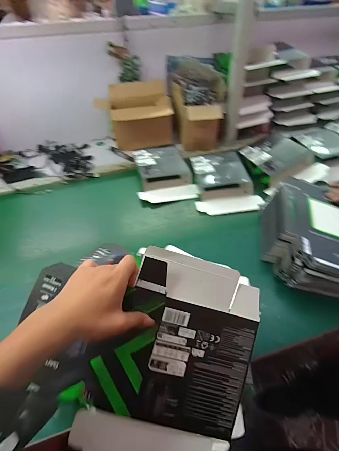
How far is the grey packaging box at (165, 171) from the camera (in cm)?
84.9
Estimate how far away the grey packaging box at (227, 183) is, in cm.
80.1
